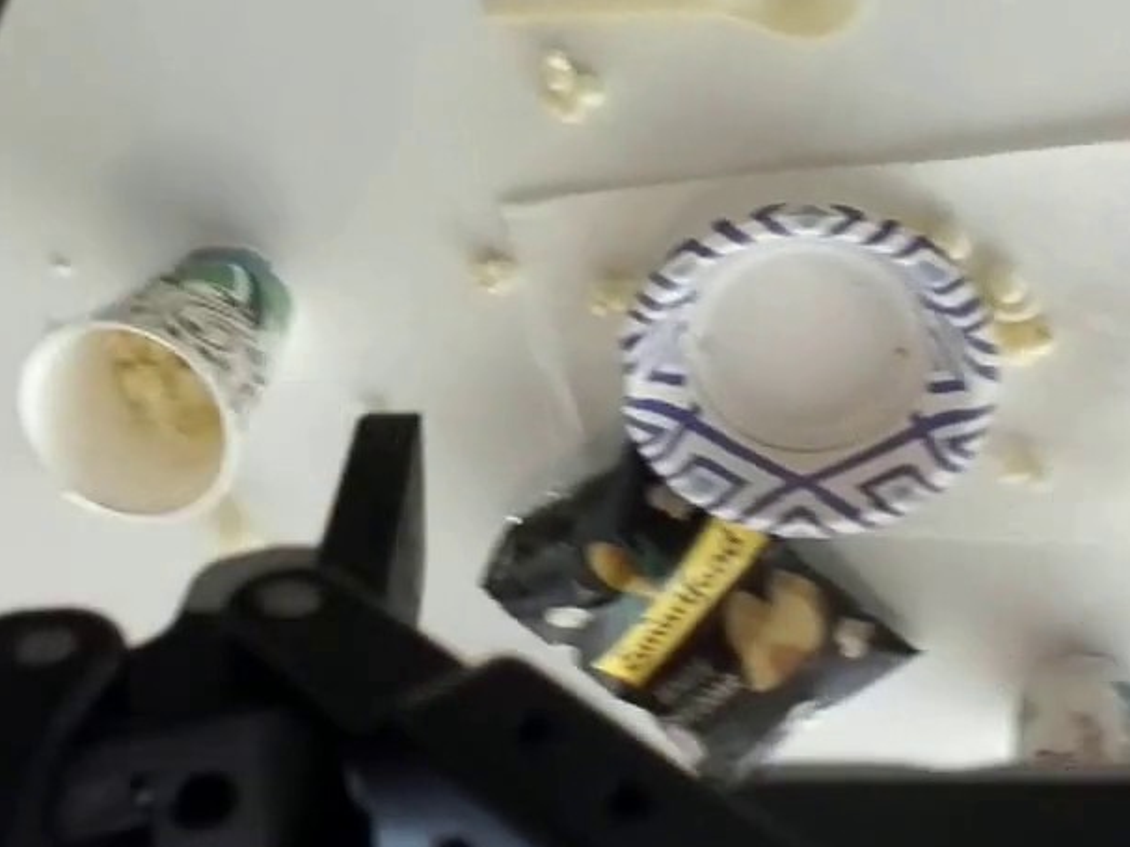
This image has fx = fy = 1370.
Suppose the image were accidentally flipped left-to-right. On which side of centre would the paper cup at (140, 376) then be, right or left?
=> right
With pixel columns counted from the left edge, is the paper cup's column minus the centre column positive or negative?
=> negative
